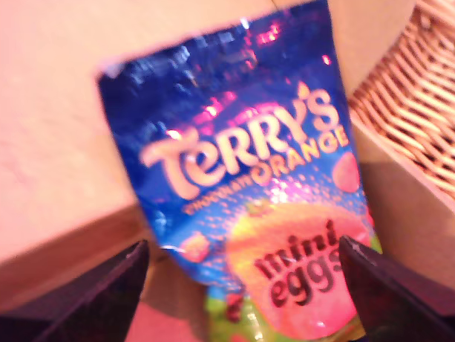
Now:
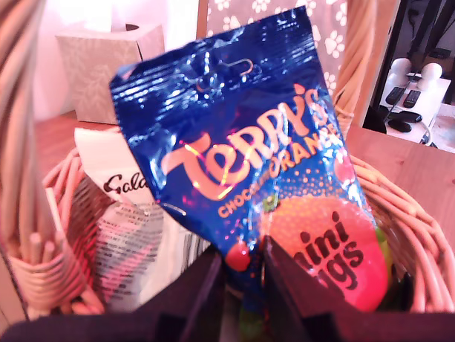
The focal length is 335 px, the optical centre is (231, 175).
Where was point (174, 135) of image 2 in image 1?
moved
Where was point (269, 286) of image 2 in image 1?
on the gripper
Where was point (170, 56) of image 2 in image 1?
moved
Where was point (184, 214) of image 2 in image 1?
moved
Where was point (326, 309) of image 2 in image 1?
on the gripper
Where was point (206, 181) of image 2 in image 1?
moved
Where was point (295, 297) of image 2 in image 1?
on the gripper
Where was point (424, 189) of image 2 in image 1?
out of view
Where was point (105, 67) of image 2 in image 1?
out of view
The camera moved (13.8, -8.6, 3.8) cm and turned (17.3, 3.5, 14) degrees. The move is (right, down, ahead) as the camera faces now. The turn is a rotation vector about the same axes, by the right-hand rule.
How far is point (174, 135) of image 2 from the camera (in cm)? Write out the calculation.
Same point in image 1: it moved, so can't triangulate
Depth by eye ≈ 11.7 cm
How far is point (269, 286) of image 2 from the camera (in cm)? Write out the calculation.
Same point in image 1: it moves with the camera, so can't triangulate
Depth by eye ≈ 10.8 cm
